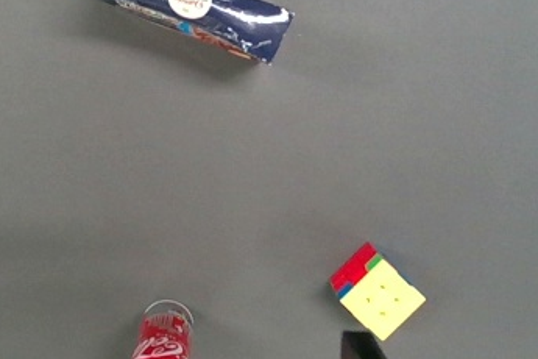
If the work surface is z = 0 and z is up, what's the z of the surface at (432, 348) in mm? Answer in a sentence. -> Measured up from the work surface, the surface at (432, 348) is at 0mm.
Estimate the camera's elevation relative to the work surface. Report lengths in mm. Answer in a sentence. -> The camera is 585mm above the work surface.
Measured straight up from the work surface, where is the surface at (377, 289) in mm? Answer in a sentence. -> Relative to the work surface, the height of the surface at (377, 289) is 48mm.
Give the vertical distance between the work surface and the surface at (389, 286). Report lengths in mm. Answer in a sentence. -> Relative to the work surface, the height of the surface at (389, 286) is 49mm.
